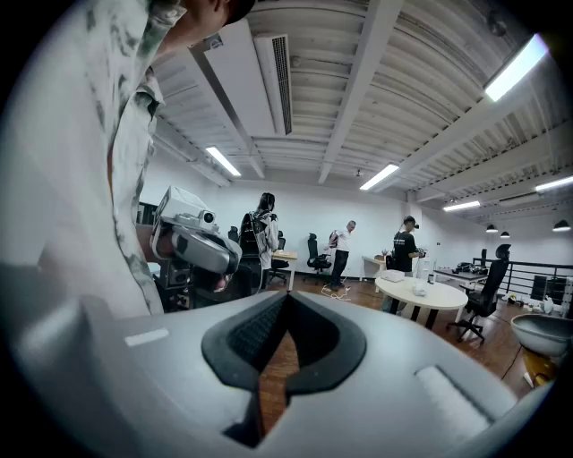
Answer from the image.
Q1. Taking point (350, 301) as the closer one, how much farther is point (202, 146)? Tell me briefly.
A1. 0.5m farther.

Q2. What distance is point (375, 193) from the camera at? Tell me briefly.
A2. Around 3.7m.

Q3. Find the depth of point (372, 245). Answer in a sentence.
A3. The camera is 3.6m from point (372, 245).

